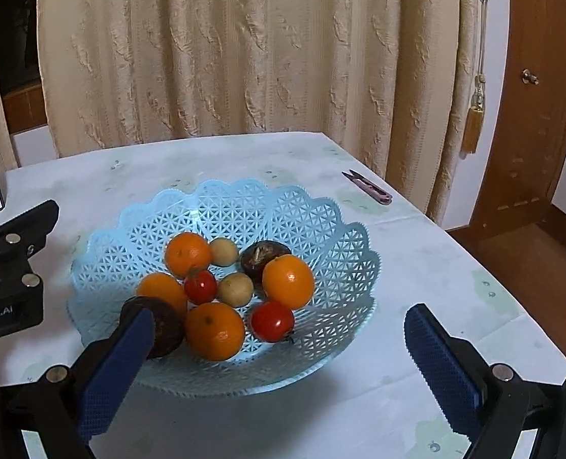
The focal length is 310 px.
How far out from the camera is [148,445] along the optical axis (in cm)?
13.8

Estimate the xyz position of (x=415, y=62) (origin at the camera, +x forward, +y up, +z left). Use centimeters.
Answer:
(73.4, 46.9, -37.7)

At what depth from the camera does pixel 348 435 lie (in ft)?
0.492

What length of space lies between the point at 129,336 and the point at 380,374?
0.533 ft

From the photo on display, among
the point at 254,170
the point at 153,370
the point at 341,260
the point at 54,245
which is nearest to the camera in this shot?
the point at 153,370

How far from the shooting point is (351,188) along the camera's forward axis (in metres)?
0.403

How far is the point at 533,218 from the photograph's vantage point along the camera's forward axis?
5.453ft

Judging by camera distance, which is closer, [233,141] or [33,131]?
[233,141]

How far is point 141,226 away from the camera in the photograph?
10.09 inches

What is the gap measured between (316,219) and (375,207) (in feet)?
0.422

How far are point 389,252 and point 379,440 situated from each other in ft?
0.605

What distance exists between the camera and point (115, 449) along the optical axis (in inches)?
5.16

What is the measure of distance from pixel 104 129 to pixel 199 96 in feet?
0.854

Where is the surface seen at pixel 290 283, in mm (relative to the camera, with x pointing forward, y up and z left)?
(213, -37, -5)

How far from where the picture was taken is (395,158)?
0.917 m

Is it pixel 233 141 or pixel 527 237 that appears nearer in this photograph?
pixel 233 141

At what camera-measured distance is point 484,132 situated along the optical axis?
1.097 metres

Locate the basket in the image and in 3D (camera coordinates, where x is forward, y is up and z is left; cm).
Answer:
[229, 208], at (29.3, 2.0, 5.0)
